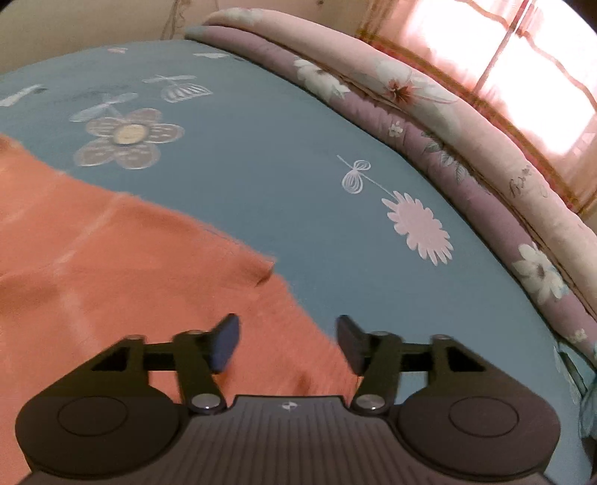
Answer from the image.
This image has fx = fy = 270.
* **point-to-point distance the point at (340, 83)–the point at (293, 240) (centimetres):** 52.6
* **the point at (150, 307) depth (from camera) (centimetres):** 20.0
* **camera range to the point at (485, 227) (centimetres):** 47.0
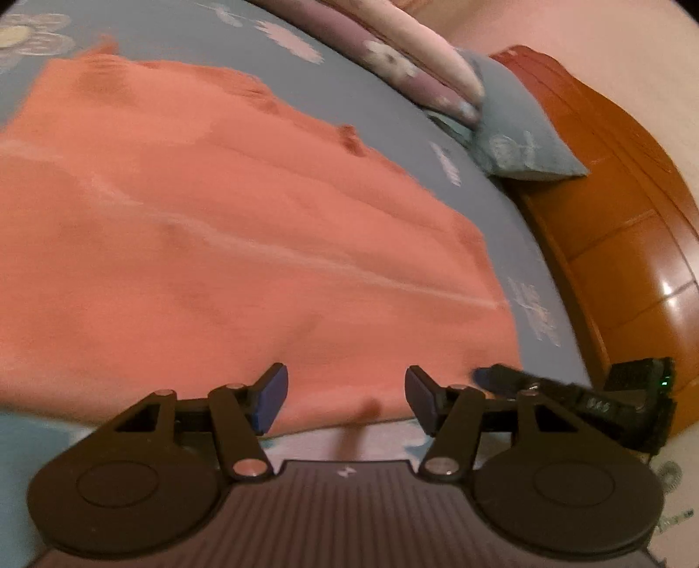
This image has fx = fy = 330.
* **point-to-point distance the point at (195, 394)–the point at (91, 413) (centimetres):** 4.7
* **the point at (537, 232) depth (from camera) (centimetres):** 91.5
* **camera range to the point at (217, 67) (centimetres):** 24.1
